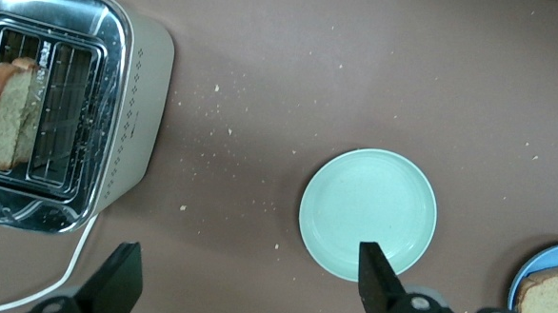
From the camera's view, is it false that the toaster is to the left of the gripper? No
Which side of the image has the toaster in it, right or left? Left
